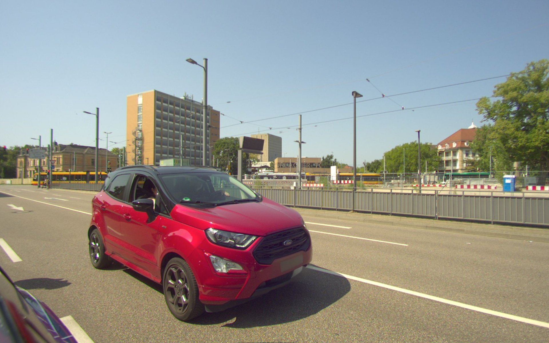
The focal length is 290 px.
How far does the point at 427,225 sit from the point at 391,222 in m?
1.08

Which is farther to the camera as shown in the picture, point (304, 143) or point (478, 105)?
point (478, 105)

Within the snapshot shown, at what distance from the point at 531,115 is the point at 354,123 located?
55.6m

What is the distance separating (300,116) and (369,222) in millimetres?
17134

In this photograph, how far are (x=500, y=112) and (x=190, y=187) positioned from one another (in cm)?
6166

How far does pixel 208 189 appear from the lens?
197 inches

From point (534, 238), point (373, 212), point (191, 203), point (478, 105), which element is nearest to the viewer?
point (191, 203)

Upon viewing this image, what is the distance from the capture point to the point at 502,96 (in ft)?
160

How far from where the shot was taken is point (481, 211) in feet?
27.5

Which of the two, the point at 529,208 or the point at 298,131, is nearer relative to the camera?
the point at 529,208

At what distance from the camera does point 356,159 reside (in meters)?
11.2

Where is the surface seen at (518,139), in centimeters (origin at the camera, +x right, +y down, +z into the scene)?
(4165, -515, 4784)

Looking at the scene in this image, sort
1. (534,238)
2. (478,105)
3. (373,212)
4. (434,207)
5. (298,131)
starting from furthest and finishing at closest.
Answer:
(478,105) → (298,131) → (373,212) → (434,207) → (534,238)

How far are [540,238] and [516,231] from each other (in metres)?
0.66

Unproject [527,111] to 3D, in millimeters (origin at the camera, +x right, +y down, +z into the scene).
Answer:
(42920, -9513, 47608)

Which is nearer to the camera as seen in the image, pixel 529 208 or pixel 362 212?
pixel 529 208

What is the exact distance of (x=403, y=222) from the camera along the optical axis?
9.29m

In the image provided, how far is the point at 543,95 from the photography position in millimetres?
44011

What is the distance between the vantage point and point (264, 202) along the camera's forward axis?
399 cm

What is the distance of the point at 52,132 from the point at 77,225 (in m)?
46.0

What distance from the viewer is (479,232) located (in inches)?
312

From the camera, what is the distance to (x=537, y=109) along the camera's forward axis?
47.5 m

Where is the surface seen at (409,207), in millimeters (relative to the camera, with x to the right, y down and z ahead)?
(4739, 1240, 9714)
